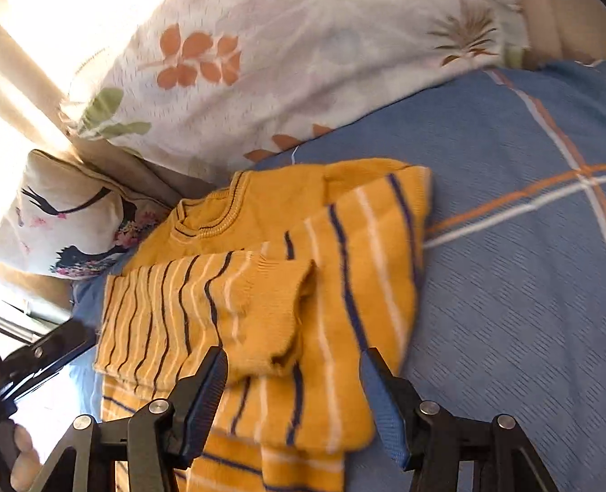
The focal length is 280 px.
Measured from the camera, the point at (389, 335) is 13 cm away.
Measured from the camera, the point at (88, 213) is 30 cm away.
Measured from the camera, the point at (249, 88) is 21 cm away.
Measured from the camera, the point at (470, 113) is 17 cm away.
